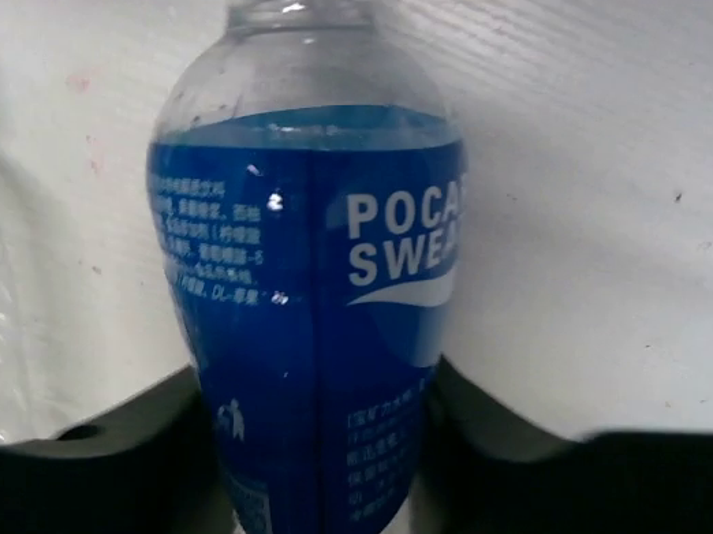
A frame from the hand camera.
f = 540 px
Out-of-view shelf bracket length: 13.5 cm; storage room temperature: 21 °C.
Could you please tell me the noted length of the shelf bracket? 13.5 cm
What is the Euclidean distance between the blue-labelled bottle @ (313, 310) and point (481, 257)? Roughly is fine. 8 centimetres.
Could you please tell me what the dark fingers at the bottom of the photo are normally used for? Gripping and holding objects
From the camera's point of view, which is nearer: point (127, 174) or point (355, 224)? Point (355, 224).
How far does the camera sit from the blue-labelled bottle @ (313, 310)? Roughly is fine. 8 centimetres.
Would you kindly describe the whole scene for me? A clear plastic drink bottle with a wraparound printed label is held between dark gripper fingers at the bottom of the view. Behind it is a pale, whitish surface with a few small specks and faint reddish marks.
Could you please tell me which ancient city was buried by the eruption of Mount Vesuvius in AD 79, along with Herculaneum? Pompeii
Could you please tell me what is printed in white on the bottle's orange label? The label is actually blue, and its large white lettering appears to read "POCARI SWEAT", partly cut off by the curve.
